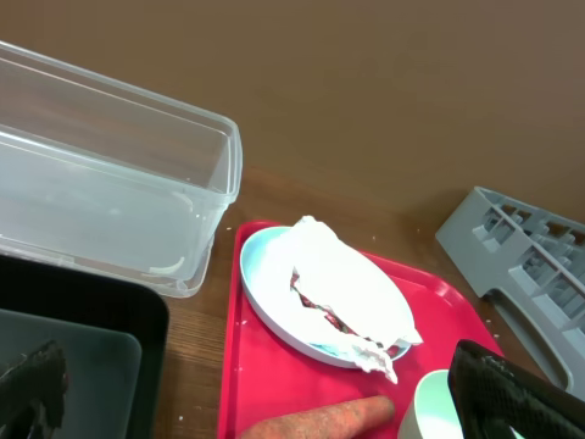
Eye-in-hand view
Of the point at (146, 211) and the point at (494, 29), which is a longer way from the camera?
the point at (494, 29)
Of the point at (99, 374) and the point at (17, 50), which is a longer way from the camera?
the point at (17, 50)
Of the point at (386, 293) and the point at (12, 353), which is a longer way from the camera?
the point at (386, 293)
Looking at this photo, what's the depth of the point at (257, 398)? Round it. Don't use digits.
twenty-eight centimetres
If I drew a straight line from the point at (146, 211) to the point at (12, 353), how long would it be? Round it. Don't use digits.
twelve centimetres
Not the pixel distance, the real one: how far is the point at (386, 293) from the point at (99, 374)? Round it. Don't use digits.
twenty-seven centimetres
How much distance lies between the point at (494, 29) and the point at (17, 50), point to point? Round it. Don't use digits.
fifty-seven centimetres
